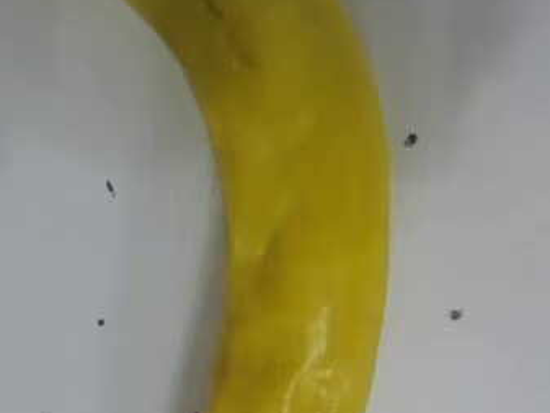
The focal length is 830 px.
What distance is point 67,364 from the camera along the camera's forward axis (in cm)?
16.9

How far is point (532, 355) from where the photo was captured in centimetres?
17.1

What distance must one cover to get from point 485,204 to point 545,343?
3.1 centimetres

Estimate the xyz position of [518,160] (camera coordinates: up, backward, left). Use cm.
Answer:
(0.9, -16.7, -4.9)

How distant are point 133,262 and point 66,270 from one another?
0.52 inches

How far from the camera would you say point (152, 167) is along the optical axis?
166mm

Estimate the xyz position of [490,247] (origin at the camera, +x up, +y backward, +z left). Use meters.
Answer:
(-0.008, -0.169, -0.043)

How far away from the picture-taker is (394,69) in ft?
0.540

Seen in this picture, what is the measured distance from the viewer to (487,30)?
0.164 meters

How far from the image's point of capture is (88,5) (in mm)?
161

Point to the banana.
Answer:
(284,247)

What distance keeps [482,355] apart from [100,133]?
0.089 metres

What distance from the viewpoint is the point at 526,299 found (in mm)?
170

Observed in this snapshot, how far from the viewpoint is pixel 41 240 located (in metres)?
0.166
